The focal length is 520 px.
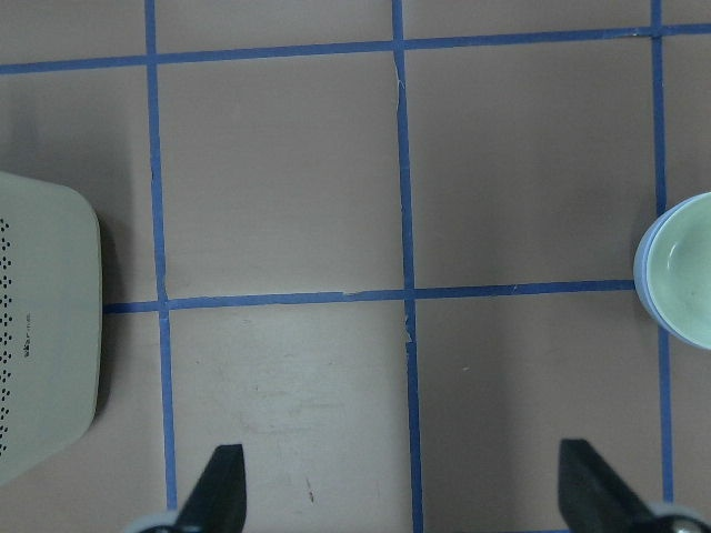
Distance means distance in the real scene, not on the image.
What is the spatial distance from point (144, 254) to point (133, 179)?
0.246 ft

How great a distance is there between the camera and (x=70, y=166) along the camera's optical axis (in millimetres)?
509

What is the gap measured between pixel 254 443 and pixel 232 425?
0.028 metres

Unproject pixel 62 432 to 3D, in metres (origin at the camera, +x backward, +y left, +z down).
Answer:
(-0.449, 0.258, 0.143)

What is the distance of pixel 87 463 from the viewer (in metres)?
0.513

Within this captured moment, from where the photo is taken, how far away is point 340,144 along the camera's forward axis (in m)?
0.500

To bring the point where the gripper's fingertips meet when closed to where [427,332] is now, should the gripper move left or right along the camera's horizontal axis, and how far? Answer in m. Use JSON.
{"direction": "right", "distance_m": 0.054}

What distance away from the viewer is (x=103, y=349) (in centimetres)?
51.0

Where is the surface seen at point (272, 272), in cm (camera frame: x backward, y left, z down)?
(-50.4, 8.4, 0.4)

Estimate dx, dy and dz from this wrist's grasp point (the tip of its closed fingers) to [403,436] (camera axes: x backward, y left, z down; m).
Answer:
(-0.341, -0.032, 0.107)

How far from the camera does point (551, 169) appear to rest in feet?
1.620

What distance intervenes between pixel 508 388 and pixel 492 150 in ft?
0.753

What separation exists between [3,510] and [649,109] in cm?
74.9

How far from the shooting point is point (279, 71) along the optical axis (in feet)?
1.642

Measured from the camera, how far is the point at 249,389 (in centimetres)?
50.6

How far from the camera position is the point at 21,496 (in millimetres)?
515

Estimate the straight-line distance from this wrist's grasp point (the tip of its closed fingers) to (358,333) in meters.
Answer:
0.341

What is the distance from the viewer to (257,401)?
0.506 m

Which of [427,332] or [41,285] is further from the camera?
[427,332]

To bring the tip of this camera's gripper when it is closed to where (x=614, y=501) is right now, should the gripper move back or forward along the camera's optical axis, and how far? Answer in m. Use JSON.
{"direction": "back", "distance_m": 0.048}

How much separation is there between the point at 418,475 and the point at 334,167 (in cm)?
31.1

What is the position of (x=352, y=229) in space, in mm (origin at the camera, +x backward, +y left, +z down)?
(-500, 6, -38)

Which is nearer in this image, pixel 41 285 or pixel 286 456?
pixel 41 285

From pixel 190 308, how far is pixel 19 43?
0.313m

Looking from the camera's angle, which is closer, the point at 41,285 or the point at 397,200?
the point at 41,285
